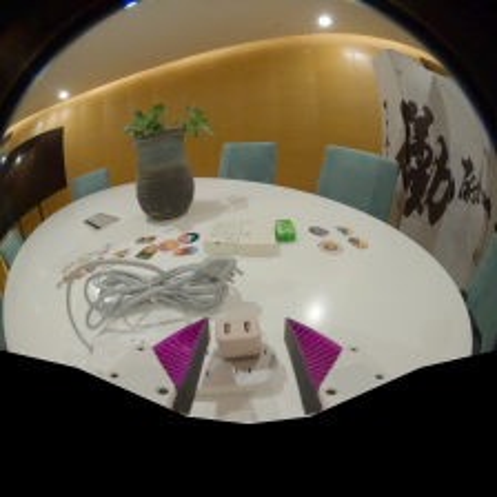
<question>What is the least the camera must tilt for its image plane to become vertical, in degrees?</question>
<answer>32</answer>
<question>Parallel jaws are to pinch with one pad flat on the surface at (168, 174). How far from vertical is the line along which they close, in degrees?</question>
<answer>76</answer>
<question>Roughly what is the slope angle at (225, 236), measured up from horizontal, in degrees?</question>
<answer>1</answer>
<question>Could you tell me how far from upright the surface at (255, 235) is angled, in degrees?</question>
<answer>89</answer>
